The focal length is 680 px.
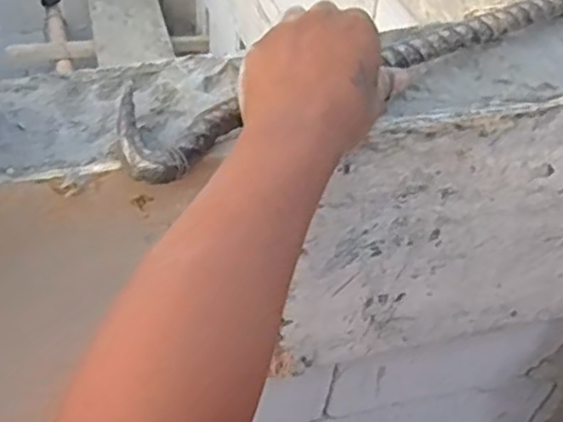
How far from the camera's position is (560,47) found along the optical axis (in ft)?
1.616

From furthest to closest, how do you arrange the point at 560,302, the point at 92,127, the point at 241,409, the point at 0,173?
the point at 560,302, the point at 92,127, the point at 0,173, the point at 241,409

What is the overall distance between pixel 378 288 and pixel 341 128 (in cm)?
20.3

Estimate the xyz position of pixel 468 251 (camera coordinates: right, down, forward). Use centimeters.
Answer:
(14.2, 3.2, 53.1)

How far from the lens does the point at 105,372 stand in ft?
0.743

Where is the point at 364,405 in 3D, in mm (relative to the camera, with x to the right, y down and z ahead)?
(83, 197, 691)

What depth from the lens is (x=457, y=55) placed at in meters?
0.491

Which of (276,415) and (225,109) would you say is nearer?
(225,109)

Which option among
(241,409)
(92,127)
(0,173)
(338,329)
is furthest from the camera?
(338,329)

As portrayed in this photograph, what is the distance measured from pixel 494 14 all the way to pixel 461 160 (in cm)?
11.4

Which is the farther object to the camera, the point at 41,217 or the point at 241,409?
the point at 41,217

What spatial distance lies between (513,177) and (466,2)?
0.641 metres

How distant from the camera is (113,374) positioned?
22.7 cm

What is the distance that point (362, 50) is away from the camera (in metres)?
0.374

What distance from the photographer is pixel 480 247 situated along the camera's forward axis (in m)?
0.533

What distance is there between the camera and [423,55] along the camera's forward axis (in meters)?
0.464

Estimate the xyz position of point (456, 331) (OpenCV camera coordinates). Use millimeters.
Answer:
(157, 109, 623)

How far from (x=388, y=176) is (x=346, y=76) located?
10.1 centimetres

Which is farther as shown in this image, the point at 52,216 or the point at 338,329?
the point at 338,329

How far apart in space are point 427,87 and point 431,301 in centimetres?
17.9

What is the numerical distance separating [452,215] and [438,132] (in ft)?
0.283

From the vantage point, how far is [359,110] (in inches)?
14.31

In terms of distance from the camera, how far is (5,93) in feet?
1.438
